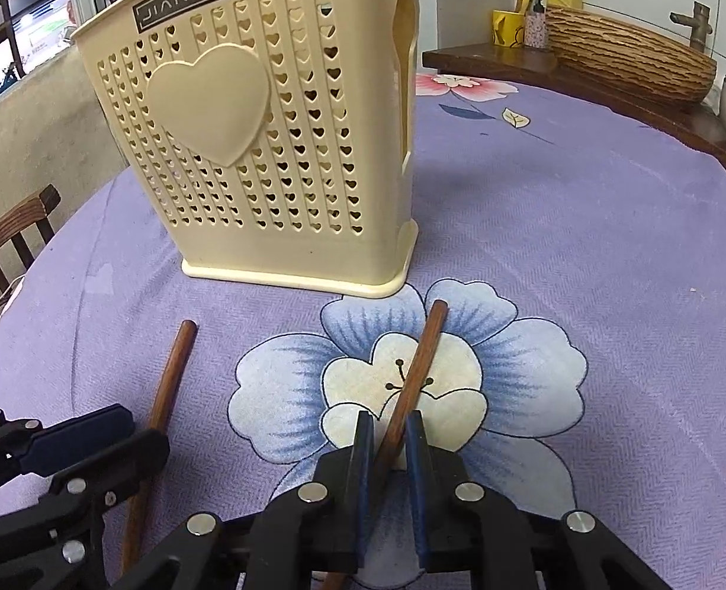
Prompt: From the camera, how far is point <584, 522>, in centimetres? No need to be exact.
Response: 6 cm

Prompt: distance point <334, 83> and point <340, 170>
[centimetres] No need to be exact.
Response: 3 cm

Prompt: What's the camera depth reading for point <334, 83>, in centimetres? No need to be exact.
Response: 10 cm

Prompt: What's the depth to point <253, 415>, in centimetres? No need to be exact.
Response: 13 cm

